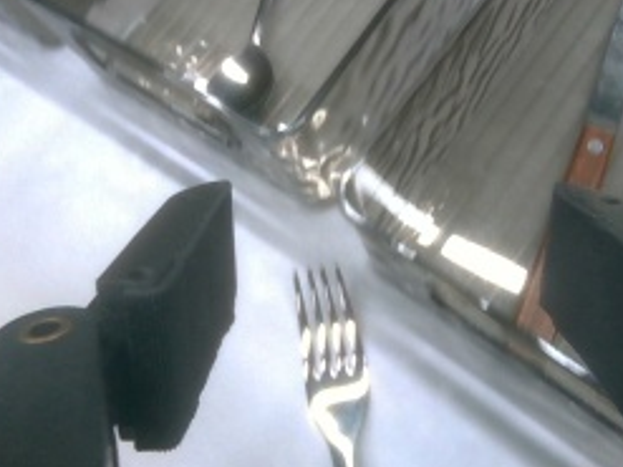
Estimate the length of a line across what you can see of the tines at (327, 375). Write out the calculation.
Real span ≈ 2.5 cm
Endpoints: (303, 378), (366, 371)
Span in pixels = sqrt((366 - 303)^2 + (378 - 371)^2) = 63 px
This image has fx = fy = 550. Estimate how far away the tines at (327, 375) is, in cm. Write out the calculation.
Depth = focal length * real span / span in pixels = 550 * 2.5 / 63 = 21.8 cm
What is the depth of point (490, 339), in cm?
19.4
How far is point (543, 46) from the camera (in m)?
0.250
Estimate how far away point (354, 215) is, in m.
0.155
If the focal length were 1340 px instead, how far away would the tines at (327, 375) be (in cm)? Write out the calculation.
Depth = focal length * real span / span in pixels = 1340 * 2.5 / 63 = 53.2 cm
